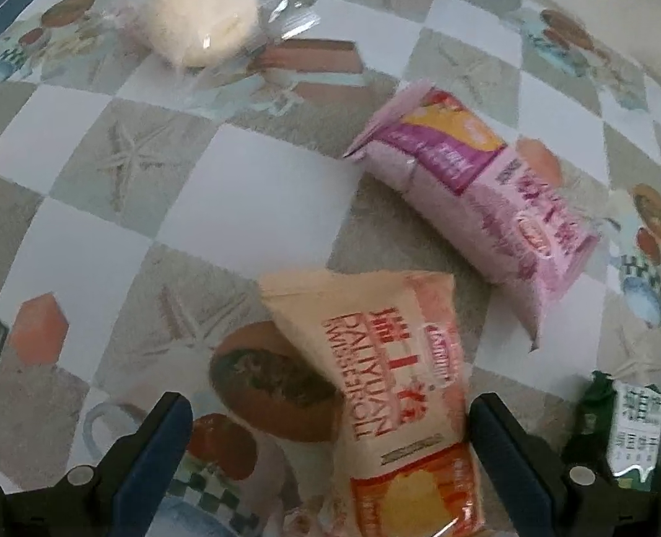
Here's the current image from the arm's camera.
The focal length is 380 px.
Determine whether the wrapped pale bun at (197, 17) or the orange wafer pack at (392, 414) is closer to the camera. The orange wafer pack
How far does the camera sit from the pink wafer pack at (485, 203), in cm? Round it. 12 cm
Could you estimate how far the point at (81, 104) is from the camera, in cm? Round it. 16 cm
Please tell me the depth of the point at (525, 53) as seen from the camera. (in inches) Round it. 8 in
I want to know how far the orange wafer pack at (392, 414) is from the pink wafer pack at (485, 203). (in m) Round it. 0.08 m
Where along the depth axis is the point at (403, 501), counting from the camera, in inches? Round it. 3 in
